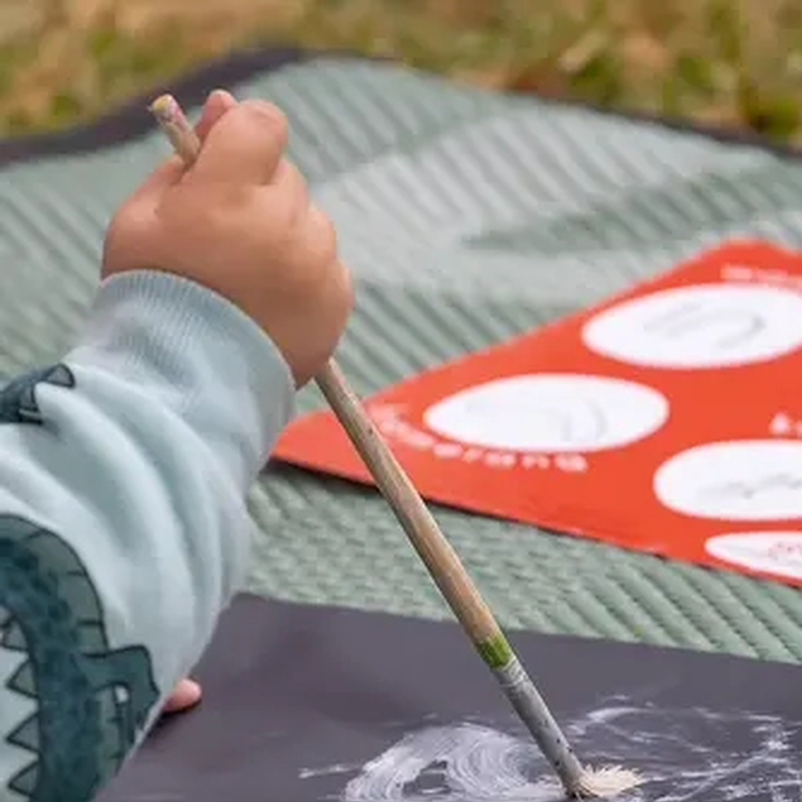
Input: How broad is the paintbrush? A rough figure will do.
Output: approximately 8mm
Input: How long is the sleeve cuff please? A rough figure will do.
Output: approximately 58mm
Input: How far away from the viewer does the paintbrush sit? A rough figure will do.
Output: approximately 1103mm
